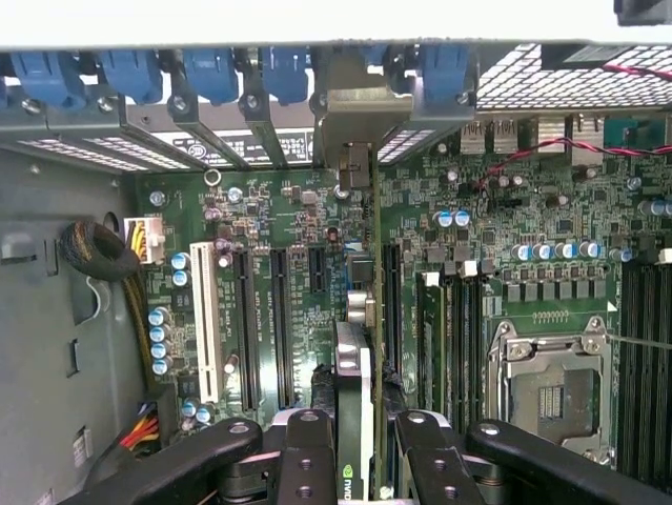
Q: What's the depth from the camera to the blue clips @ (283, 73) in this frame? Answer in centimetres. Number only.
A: 10.6
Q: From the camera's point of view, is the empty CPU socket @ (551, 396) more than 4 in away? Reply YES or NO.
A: YES.
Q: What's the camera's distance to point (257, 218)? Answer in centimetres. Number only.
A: 22.7
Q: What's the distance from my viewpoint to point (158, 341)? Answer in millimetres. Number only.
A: 222
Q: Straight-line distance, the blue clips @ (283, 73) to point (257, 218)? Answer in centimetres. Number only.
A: 12.8
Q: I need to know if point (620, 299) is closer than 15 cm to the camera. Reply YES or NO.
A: NO.
